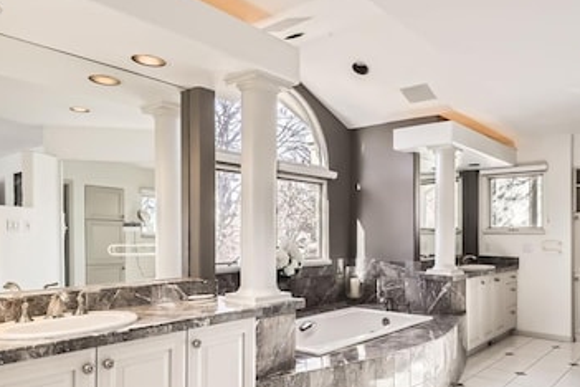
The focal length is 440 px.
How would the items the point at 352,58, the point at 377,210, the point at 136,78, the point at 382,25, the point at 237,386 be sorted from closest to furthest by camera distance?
the point at 237,386, the point at 136,78, the point at 382,25, the point at 352,58, the point at 377,210

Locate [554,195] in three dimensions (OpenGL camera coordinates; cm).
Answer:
(333, -3, -510)

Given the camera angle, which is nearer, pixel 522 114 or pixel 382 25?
pixel 382 25

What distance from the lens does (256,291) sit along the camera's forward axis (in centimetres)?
266

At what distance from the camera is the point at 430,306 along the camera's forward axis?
4.42 m

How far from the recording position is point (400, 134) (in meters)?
4.71

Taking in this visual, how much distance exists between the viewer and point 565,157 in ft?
16.6

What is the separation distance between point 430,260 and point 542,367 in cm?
162

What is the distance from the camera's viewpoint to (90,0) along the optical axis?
6.44 ft

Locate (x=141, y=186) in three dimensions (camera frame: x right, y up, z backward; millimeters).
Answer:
(-877, 27, -2916)

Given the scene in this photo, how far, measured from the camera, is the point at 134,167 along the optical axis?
9.58 ft

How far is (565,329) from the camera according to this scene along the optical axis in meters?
4.87

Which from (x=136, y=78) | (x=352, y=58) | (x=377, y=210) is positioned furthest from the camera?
(x=377, y=210)

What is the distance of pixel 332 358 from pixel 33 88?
2.30 meters

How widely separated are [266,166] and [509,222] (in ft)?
13.7

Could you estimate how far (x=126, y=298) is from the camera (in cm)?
257

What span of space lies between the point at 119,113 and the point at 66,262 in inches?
39.3

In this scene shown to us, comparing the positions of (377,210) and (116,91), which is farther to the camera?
(377,210)

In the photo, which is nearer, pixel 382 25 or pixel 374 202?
pixel 382 25

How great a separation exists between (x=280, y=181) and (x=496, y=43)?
253 centimetres

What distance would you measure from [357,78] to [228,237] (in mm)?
2000

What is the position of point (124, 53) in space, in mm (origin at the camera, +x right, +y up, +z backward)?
(-796, 686, -2470)

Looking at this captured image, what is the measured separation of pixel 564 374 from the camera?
12.3ft
